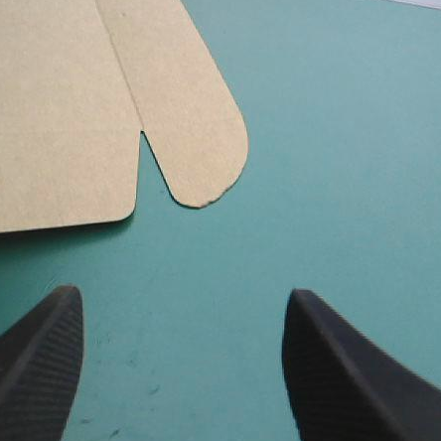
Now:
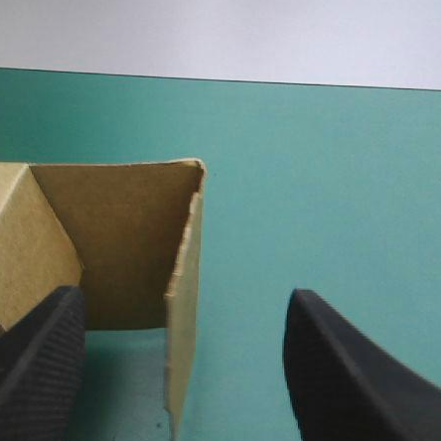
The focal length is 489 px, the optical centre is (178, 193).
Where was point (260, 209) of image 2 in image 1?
[263, 59]
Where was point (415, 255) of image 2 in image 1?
[399, 108]
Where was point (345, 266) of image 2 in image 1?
[337, 106]
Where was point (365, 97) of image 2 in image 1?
[359, 2]
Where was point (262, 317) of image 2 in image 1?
[260, 130]
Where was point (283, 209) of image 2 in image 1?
[283, 62]
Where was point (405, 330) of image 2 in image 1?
[389, 154]
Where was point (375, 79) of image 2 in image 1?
out of view
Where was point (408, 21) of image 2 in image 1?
out of view
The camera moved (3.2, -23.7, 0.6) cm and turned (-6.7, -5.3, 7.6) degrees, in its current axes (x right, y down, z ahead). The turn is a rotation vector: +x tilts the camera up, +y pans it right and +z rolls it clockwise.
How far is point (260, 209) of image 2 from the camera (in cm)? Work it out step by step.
Match in image 1: (263, 59)
Lens distortion: small
Without the rotation = (263, 59) rotated by (6.7, 5.3, -7.6) degrees = (291, -22)
Shift in y = -22 - 209 = -231 px
Pixels from centre = -22 - 193 = -215 px
Depth = (focal length × move down - pixels from centre × move ahead) / shift = (489 × (-23.7) - (-215) × 0.6) / (-231) = (-11589.3 - (-129)) / (-231) = -11460.3 / (-231) = 49.6 cm
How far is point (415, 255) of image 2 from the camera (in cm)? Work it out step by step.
Match in image 1: (399, 108)
Lens distortion: small
Without the rotation = (399, 108) rotated by (6.7, 5.3, -7.6) degrees = (446, 8)
Shift in y = 8 - 255 = -247 px
Pixels from centre = 8 - 193 = -185 px
Depth = (focal length × move down - pixels from centre × move ahead) / shift = (489 × (-23.7) - (-185) × 0.6) / (-247) = (-11589.3 - (-111)) / (-247) = -11478.3 / (-247) = 46.5 cm
